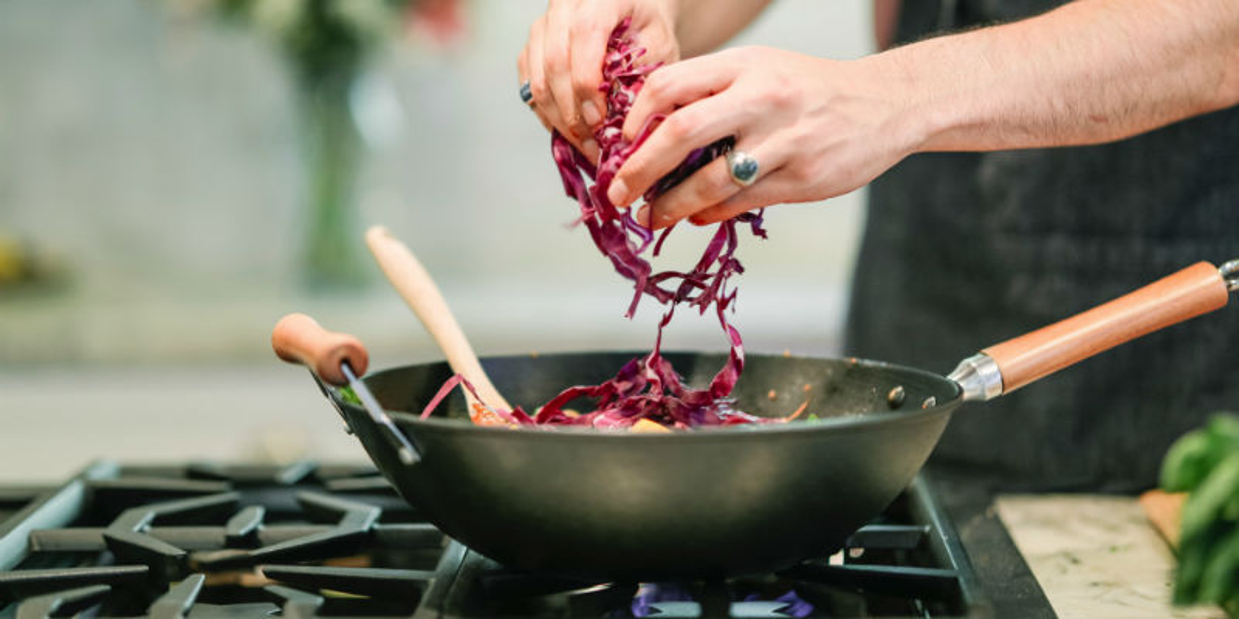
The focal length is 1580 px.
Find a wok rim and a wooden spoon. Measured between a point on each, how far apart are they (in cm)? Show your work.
Wok rim: at (683, 434), depth: about 68.3 cm
Wooden spoon: at (432, 313), depth: about 96.0 cm
Difference across the image: about 15.0 cm
Depth difference = 96.0 - 68.3 = 27.7 cm
Straight-line distance = sqrt(difference across the image^2 + depth difference^2) = sqrt(15.0^2 + 27.7^2) = 31.5 cm
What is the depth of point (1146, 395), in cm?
122.6
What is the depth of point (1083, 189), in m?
1.231
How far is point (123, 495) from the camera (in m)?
0.942
